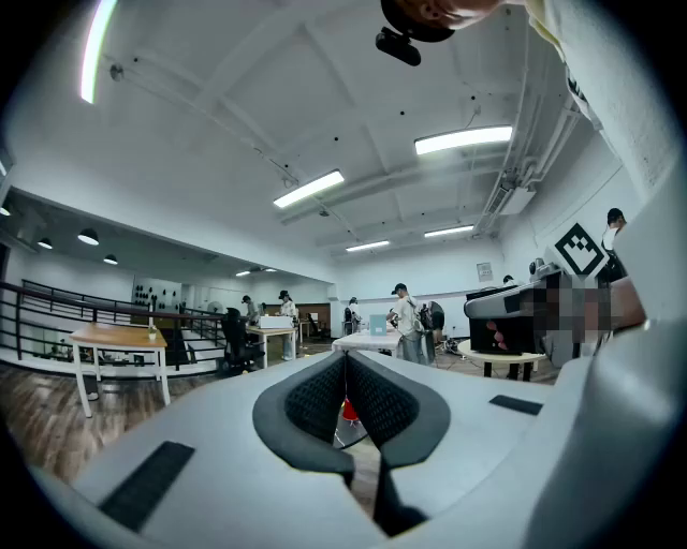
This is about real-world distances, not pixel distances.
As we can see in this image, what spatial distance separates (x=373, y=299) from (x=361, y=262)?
1484 mm

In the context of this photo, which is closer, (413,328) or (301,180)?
(413,328)

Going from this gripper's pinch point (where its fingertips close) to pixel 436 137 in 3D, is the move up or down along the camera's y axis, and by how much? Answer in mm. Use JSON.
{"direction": "up", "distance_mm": 1680}

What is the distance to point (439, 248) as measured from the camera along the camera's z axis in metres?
5.028

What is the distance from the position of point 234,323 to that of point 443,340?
17.835ft

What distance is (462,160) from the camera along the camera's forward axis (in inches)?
86.15

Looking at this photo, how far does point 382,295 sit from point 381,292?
0.391 ft

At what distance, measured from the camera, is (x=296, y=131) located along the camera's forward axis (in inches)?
81.34

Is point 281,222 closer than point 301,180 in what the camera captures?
No

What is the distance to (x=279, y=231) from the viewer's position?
4.153 meters

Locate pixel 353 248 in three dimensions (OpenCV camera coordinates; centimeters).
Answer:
(30.0, -73.9, 477.9)

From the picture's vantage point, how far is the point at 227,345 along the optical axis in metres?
2.100

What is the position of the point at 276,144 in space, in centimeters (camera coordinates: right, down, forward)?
(-116.1, -223.3, 224.5)

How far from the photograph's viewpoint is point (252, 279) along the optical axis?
5.843 metres

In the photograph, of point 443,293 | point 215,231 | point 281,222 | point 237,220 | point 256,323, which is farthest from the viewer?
point 443,293

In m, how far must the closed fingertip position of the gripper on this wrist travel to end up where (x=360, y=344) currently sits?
2.151

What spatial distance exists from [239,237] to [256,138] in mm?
1983

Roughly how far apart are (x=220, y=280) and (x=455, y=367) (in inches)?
269.79

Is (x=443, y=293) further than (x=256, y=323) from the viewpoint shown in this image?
Yes

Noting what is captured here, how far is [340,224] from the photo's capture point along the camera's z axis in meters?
4.685

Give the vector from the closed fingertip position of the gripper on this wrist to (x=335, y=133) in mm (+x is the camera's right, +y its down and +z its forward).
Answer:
(-141, -2331, 2044)

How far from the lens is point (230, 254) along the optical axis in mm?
2901

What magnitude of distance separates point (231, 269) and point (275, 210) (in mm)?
2918

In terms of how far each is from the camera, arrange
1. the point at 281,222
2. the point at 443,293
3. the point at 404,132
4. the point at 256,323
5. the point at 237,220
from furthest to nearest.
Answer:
the point at 443,293 → the point at 281,222 → the point at 256,323 → the point at 237,220 → the point at 404,132

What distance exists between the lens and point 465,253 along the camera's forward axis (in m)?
4.640

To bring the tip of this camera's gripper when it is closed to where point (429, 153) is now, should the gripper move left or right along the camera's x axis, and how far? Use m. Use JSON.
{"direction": "right", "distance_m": 1.565}

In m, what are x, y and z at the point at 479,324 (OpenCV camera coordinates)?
(1.010, 0.385, 0.969)
